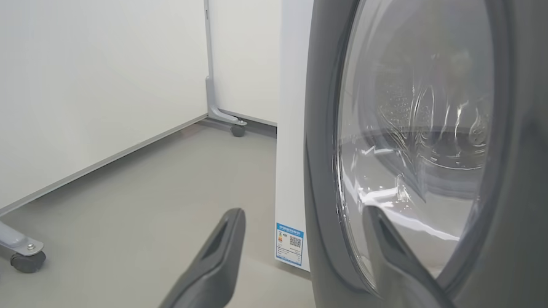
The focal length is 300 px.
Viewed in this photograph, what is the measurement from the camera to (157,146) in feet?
4.00

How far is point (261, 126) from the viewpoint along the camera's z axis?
4.526 ft

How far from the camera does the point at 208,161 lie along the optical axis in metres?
1.14

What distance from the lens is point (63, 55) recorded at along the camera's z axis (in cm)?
83.6

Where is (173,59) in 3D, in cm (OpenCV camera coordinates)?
(-36.0, -34.0, 115.8)

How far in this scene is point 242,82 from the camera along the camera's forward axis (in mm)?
1291

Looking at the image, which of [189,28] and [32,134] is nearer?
[32,134]

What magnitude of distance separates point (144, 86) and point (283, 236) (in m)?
0.75

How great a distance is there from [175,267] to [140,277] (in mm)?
72

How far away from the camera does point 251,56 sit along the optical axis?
4.021 feet

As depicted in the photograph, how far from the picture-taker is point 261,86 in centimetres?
126.3

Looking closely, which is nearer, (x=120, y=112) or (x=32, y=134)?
(x=32, y=134)

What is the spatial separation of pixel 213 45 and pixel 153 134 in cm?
43.6

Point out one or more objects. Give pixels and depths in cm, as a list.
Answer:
- blue label (289, 244): 63.4 cm

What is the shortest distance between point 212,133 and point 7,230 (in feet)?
2.65

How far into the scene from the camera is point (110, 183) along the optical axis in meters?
0.97

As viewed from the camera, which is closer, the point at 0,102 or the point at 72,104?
the point at 0,102

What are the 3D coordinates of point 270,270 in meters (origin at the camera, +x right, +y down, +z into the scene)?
(-0.009, 0.271, 0.685)
